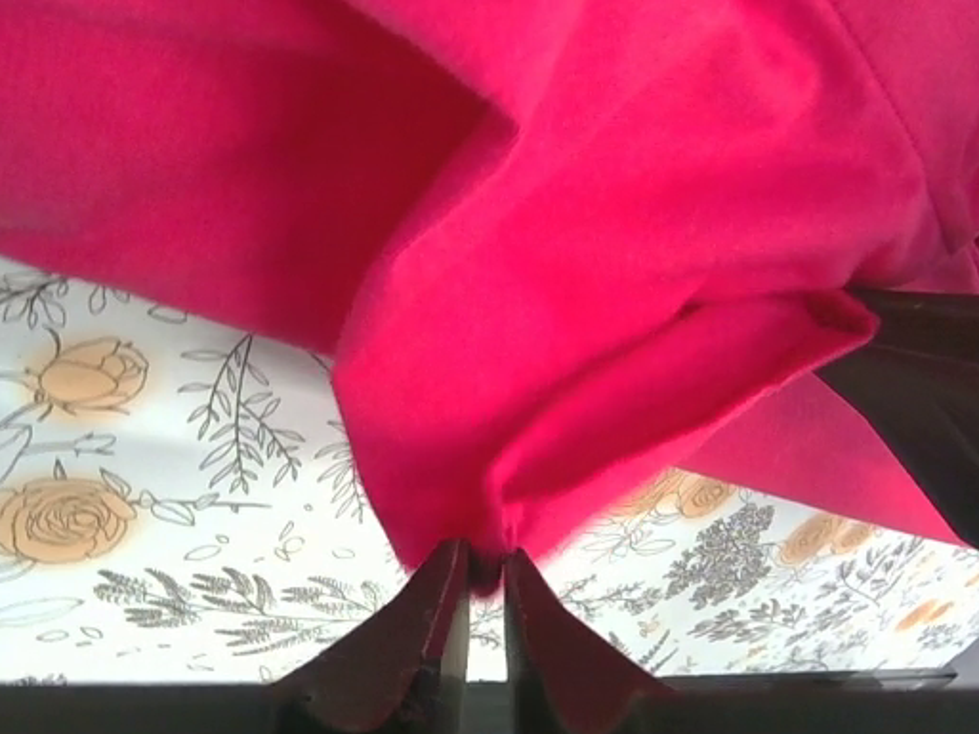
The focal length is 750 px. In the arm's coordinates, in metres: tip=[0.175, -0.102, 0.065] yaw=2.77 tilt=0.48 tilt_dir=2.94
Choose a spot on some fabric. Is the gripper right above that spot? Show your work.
Fabric: at (567, 227)
Spot straight below the gripper: (448, 504)
Error right in the image ≈ 0.039 m
Error up in the image ≈ 0.042 m
Image right, in the arm's axes = (cos(yaw), sin(yaw)) = (cos(2.77), sin(2.77)) = (-0.932, 0.363)
Image up, in the arm's axes = (-sin(yaw), cos(yaw)) = (-0.363, -0.932)
Move = error right × image right + error up × image up = 0.039 × (-0.932, 0.363) + 0.042 × (-0.363, -0.932) = (-0.052, -0.025) m
New position = tip + move = (0.175, -0.102) + (-0.052, -0.025) = (0.123, -0.127) m
Distance to move = √((-0.052)² + (-0.025)²) = 0.058 m
Lined up (within 0.02 m)? 0.058 ≥ 0.02, so no
